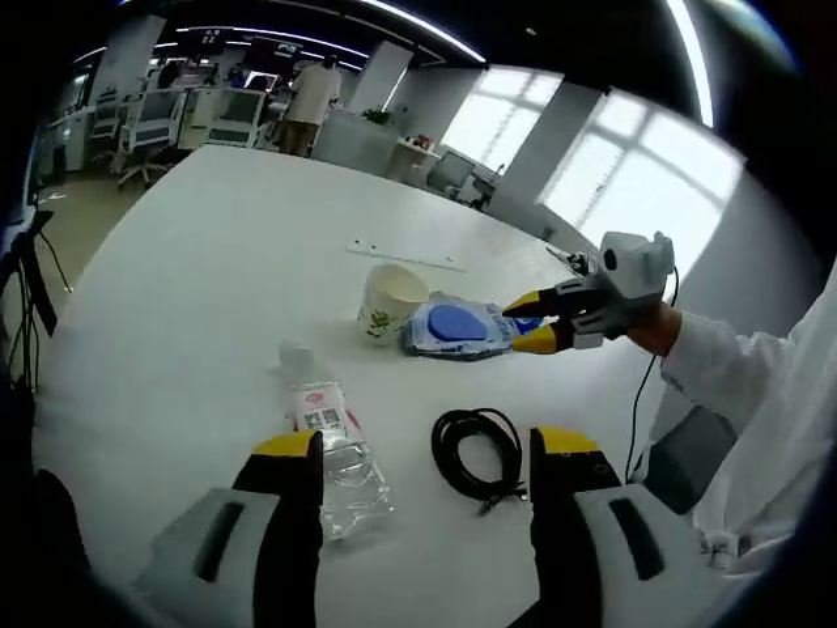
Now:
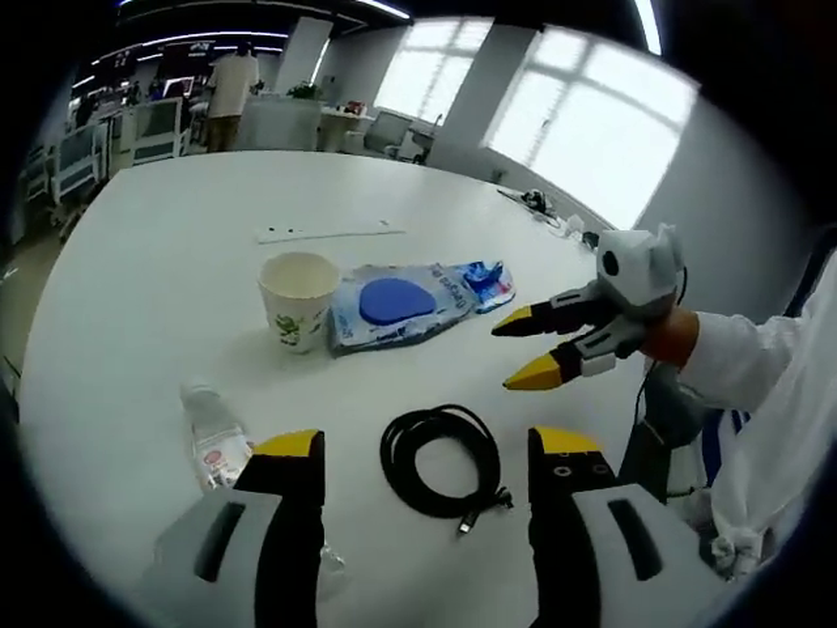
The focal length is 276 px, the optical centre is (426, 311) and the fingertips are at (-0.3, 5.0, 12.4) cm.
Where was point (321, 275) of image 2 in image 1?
[413, 288]
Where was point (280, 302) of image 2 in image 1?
[383, 299]
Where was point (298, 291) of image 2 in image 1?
[399, 294]
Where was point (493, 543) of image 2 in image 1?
[509, 527]
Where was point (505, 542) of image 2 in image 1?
[516, 529]
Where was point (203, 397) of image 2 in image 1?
[304, 354]
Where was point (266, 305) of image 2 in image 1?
[366, 300]
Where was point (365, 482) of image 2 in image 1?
[419, 455]
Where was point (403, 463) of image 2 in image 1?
[448, 448]
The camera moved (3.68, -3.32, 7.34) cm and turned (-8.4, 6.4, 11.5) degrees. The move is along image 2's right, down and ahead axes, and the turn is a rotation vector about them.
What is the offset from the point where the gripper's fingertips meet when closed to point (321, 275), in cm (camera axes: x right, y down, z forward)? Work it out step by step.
Same point in image 1: (413, 288)
Lens distortion: too large to triangulate
Estimated depth ≈ 24.6 cm
Right of the camera ≈ -10.0 cm
Down from the camera ≈ -3.4 cm
From the fingertips = (right, down, depth) - fingertips = (-10.0, -3.4, 24.6) - (-0.3, 5.0, 12.4) = (-9.7, -8.4, 12.2) cm
Would closing now pinch that exact spot? no
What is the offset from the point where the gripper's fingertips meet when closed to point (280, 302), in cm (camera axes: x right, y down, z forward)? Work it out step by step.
Same point in image 1: (383, 299)
Lens distortion: too large to triangulate
Estimated depth ≈ 20.1 cm
Right of the camera ≈ -11.9 cm
Down from the camera ≈ -0.7 cm
From the fingertips = (right, down, depth) - fingertips = (-11.9, -0.7, 20.1) - (-0.3, 5.0, 12.4) = (-11.6, -5.7, 7.7) cm
Would closing now pinch that exact spot? no
